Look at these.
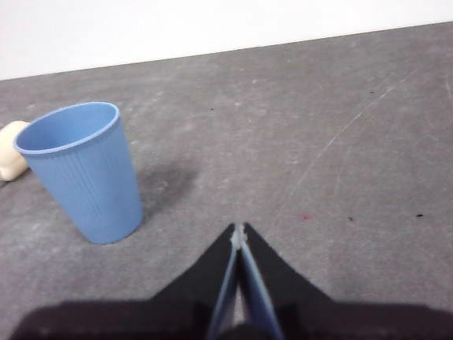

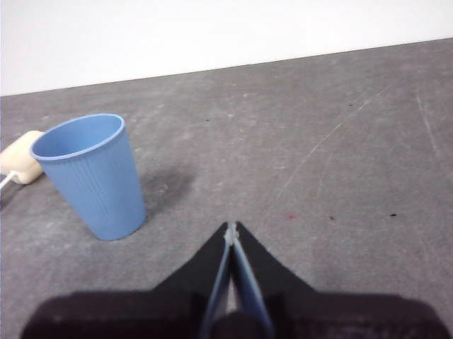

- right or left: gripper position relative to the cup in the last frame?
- Right.
